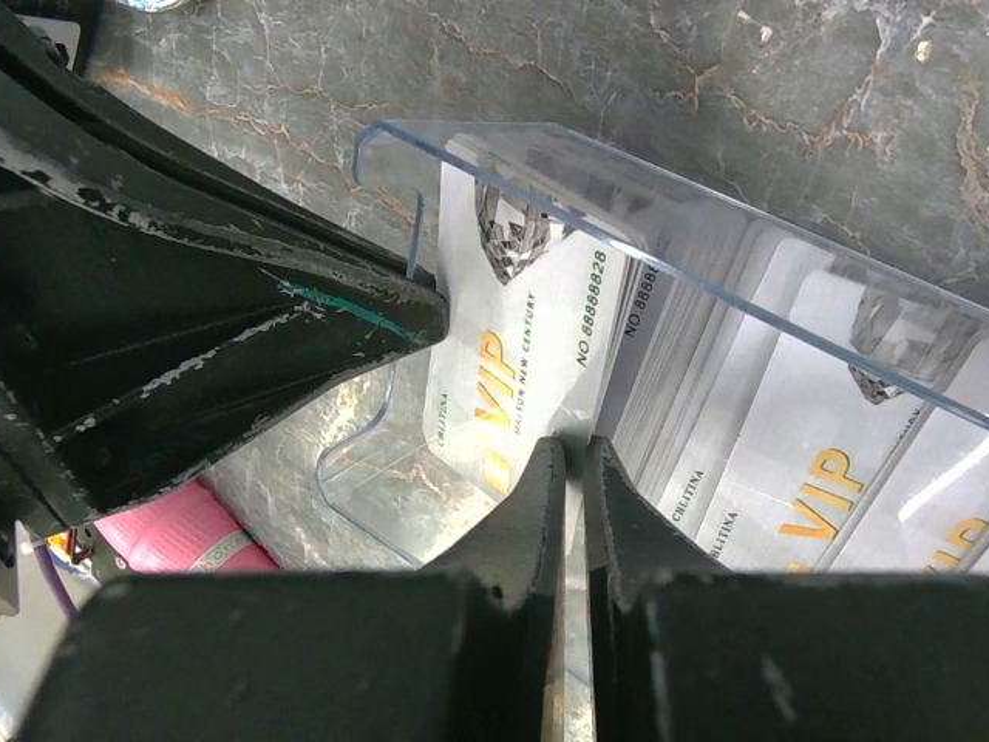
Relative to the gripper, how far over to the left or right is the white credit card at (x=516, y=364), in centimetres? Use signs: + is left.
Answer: +1.4
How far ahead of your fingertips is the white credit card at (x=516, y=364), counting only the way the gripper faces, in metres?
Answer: 0.016
